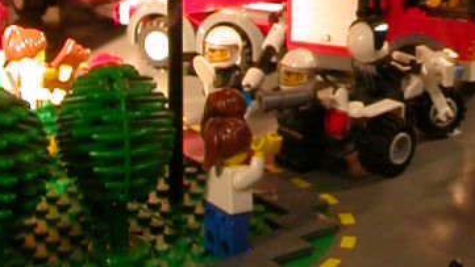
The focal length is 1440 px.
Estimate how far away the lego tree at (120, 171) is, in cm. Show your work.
Edge pixels: (113, 64), (113, 253)
Actual size ≈ 5.6 cm
Size in the image = 253 − 64 = 189 px
Depth = focal length × actual size ÷ size in the image = 1440 × 5.6 ÷ 189 = 42.7 cm
